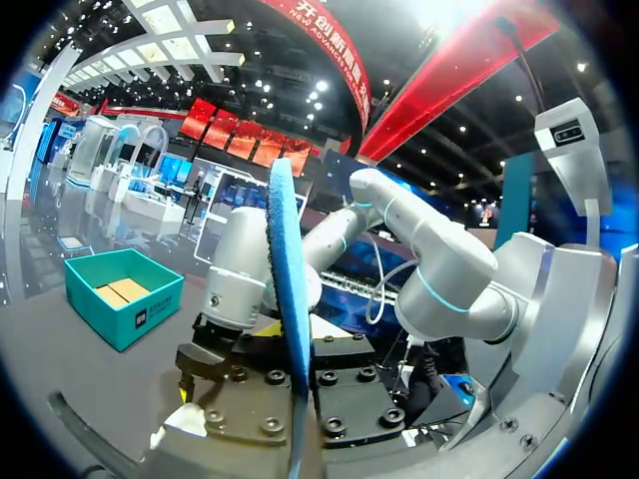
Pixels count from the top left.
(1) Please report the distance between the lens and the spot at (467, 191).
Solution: 5.98 metres
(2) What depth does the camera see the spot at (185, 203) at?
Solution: 5.42 metres
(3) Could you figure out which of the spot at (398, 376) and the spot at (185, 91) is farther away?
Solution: the spot at (185, 91)
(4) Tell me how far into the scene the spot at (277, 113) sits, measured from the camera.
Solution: 6.06 metres
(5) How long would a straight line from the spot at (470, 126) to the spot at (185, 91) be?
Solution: 8.75 metres
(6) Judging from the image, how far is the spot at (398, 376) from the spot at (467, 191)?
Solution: 7.35 metres
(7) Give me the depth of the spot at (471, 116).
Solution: 3.28 metres
